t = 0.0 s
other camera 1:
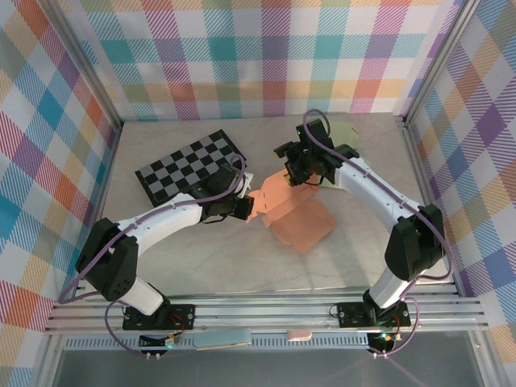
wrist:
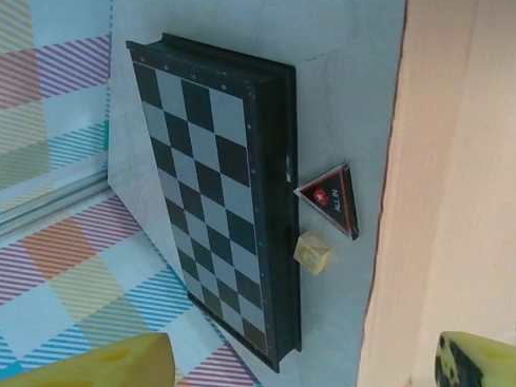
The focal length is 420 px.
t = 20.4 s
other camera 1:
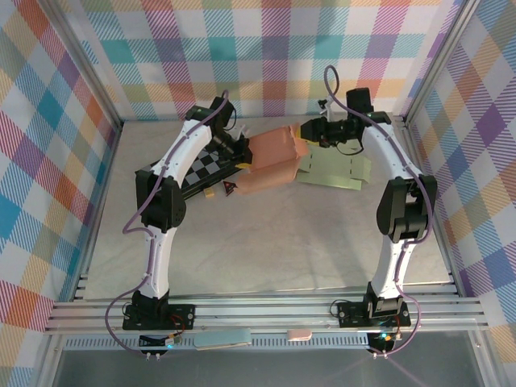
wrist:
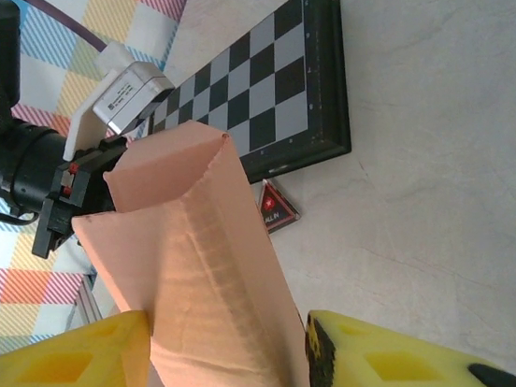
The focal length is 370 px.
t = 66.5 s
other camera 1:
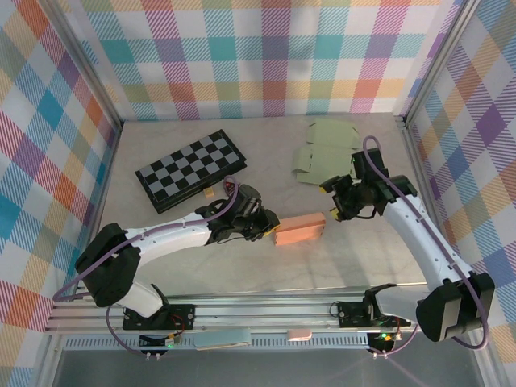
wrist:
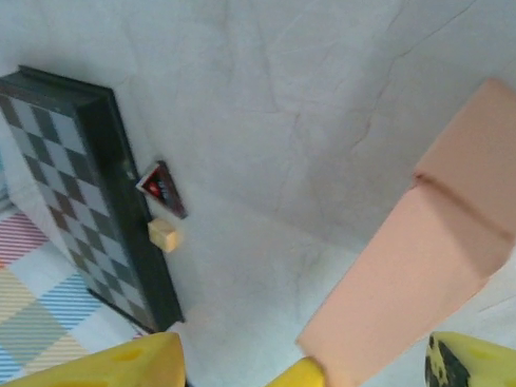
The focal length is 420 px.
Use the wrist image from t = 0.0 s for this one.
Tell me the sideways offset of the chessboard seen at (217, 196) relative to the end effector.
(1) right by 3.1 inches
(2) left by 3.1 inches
(2) left by 3.1 inches
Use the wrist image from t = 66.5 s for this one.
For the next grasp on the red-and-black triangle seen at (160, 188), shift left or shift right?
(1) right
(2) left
(2) left
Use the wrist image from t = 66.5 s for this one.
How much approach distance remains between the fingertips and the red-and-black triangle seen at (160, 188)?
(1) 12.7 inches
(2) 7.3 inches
(1) 12.7 inches
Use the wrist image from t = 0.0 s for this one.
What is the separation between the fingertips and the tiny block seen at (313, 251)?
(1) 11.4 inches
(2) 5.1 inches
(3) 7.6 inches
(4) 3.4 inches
(1) 11.4 inches
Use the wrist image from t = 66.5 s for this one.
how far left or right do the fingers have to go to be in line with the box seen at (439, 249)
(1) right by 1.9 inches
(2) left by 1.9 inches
(1) right by 1.9 inches
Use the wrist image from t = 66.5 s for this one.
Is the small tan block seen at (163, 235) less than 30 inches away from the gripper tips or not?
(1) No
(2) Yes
(2) Yes
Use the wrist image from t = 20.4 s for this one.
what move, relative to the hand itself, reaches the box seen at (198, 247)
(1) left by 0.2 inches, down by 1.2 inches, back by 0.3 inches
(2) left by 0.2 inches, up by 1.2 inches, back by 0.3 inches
(2) left by 0.2 inches, up by 1.2 inches, back by 0.3 inches
